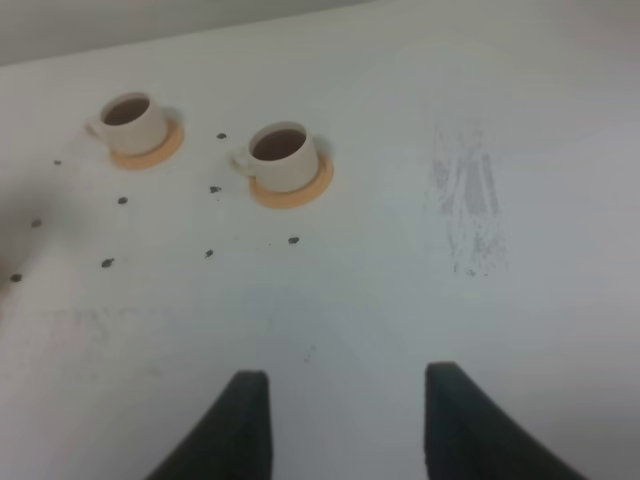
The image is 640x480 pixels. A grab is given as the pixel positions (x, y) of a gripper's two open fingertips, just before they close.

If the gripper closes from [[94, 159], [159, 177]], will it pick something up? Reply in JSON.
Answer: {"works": false, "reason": "slips"}

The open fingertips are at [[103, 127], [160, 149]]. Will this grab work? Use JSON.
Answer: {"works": true}

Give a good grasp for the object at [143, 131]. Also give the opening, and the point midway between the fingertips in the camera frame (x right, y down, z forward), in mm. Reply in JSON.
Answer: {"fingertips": [[103, 157], [167, 111]], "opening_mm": 78, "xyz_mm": [-175, -106, 585]}

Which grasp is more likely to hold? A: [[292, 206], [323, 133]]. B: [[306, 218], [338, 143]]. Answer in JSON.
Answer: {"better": "A", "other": "slips"}

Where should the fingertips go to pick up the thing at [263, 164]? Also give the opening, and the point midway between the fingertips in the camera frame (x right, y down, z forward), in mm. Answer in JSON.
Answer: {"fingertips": [[244, 183], [322, 149]], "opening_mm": 74, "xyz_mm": [-29, -66, 513]}

